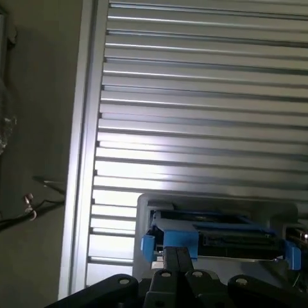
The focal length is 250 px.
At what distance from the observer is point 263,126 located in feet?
1.131

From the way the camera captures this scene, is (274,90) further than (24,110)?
No

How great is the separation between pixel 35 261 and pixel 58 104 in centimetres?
74.2

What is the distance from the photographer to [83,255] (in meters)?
0.342

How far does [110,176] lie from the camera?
349mm

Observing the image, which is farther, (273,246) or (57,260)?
(57,260)

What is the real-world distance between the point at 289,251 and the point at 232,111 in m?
0.212

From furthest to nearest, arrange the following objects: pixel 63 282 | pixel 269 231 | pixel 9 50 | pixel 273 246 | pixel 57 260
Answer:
pixel 9 50 → pixel 57 260 → pixel 63 282 → pixel 269 231 → pixel 273 246

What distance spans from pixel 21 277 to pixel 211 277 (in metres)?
1.349

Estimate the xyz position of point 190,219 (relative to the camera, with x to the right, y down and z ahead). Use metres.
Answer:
(0.039, 0.070, 0.266)

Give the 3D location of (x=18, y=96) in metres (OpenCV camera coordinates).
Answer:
(-0.652, -0.277, 1.218)

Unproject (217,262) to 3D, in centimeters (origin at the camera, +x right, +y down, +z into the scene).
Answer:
(8.4, 14.2, 32.7)

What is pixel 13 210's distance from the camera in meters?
1.183

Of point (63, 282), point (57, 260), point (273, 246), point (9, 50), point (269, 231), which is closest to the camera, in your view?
point (273, 246)

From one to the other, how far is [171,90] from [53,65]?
1061mm

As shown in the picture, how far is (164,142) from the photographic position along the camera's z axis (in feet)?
1.144

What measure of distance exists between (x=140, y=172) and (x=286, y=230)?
196mm

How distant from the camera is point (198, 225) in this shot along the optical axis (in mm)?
219

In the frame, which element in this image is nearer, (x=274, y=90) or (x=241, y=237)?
(x=241, y=237)

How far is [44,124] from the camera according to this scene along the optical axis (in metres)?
1.197

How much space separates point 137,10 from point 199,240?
0.329 m

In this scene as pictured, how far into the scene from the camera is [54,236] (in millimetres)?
1171

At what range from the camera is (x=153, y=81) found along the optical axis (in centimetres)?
35.5
